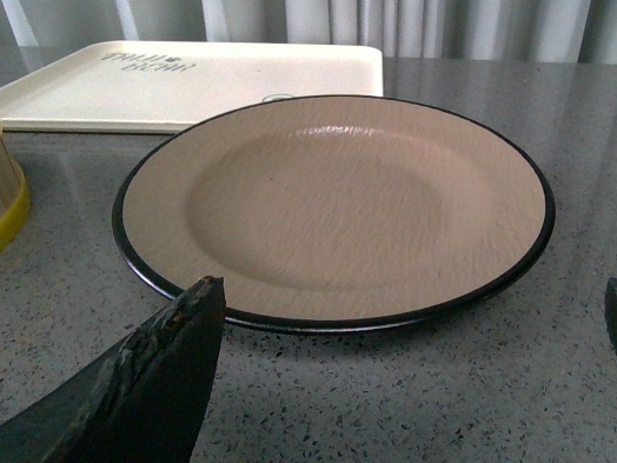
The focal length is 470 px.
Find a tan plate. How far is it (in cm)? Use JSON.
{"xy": [344, 212], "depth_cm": 27.2}
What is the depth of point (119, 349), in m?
0.074
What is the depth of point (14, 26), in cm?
64.5
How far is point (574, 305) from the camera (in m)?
0.236
